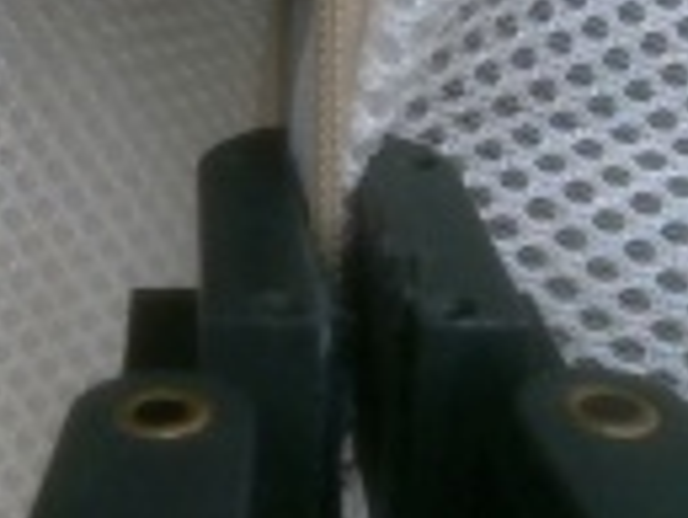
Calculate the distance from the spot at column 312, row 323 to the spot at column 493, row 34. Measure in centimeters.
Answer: 7.8
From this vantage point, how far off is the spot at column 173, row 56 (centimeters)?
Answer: 16.0
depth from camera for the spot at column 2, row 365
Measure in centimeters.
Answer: 15.1
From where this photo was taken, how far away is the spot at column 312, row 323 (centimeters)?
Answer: 7.9
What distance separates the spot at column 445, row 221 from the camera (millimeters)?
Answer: 92
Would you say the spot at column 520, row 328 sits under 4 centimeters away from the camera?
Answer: nope
